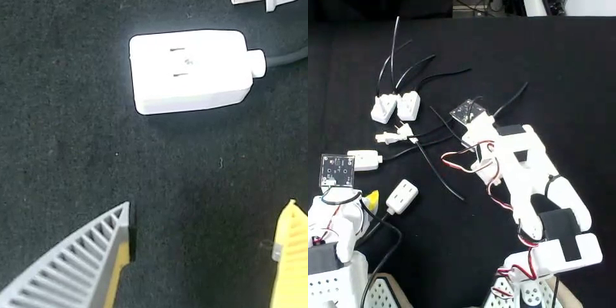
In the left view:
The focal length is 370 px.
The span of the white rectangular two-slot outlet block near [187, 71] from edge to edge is 3 cm.
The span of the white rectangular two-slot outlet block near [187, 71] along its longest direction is 6 cm.
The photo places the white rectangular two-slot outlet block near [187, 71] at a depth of 15 cm.
